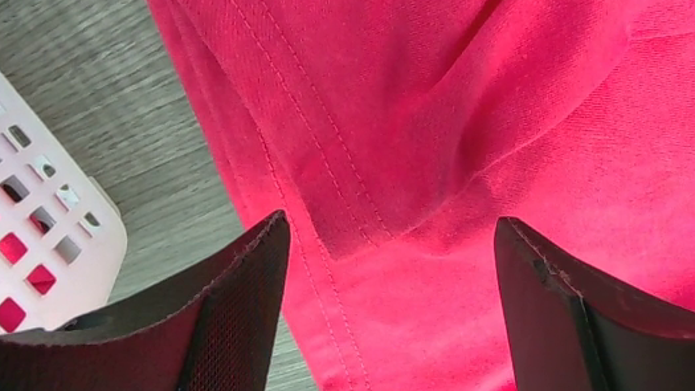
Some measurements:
In which horizontal direction in the image should the gripper be moved to increase its clearance from the basket at <54, 236>? right
Moving the red cloth at <430, 39> toward the basket at <54, 236>: up or down, as seen in the picture? down
To reach the basket at <54, 236>, does the red cloth at <430, 39> need to go left or right, judging by the image? left
